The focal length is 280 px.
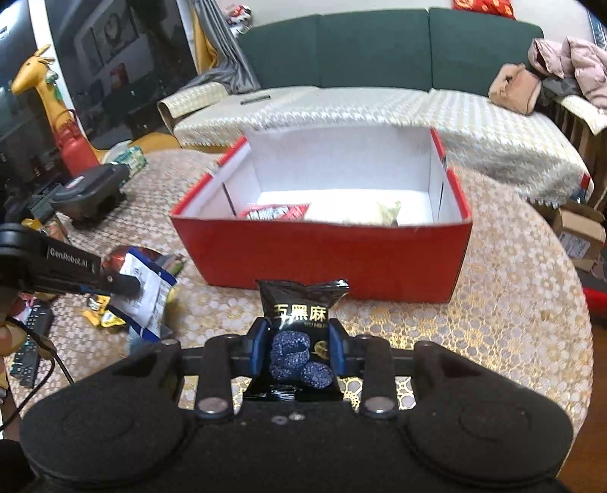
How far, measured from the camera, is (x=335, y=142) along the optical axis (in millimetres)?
377

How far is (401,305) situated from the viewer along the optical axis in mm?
268

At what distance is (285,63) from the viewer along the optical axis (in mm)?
1422

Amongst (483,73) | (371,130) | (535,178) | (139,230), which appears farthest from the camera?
(483,73)

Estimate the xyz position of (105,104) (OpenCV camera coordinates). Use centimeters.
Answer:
(-138.2, -110.2, 144.7)

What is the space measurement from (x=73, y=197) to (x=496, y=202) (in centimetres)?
82.3

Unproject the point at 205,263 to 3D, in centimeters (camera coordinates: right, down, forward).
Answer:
(-10.4, 0.6, 30.4)

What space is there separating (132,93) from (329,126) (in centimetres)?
199.3

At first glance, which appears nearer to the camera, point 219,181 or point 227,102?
point 219,181

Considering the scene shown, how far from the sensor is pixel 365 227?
20.3 centimetres

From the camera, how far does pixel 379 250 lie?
21.9 cm

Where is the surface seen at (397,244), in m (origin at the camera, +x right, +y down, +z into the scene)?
(0.076, -0.011, 0.209)

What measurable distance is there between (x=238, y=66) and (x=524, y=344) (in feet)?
6.350

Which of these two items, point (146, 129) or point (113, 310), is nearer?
point (113, 310)

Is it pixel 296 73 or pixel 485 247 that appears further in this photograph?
pixel 296 73

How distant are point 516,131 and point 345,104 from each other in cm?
66.2

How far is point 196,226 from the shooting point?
10.18 inches

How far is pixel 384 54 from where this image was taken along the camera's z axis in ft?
3.720

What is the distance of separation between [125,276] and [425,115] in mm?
987

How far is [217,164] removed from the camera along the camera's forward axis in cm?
34.2

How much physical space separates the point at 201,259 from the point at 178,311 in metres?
0.076

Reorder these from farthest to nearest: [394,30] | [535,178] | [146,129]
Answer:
[146,129]
[394,30]
[535,178]

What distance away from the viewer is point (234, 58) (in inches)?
57.13
